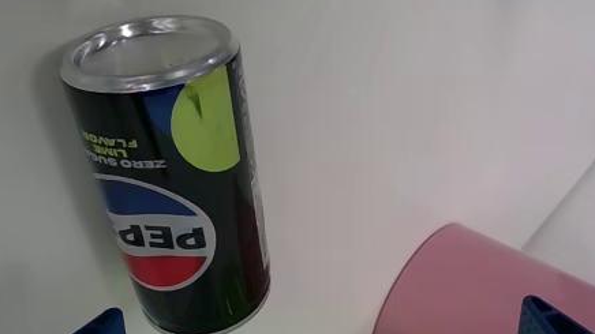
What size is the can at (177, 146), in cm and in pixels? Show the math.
Real span ≈ 11.3 cm
Endpoints: (136, 19), (235, 326)
Span in the image = √((235 − 136)² + (326 − 19)²) = 323 px
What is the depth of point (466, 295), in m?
0.393
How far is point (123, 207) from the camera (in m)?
0.163
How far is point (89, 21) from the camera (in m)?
0.169
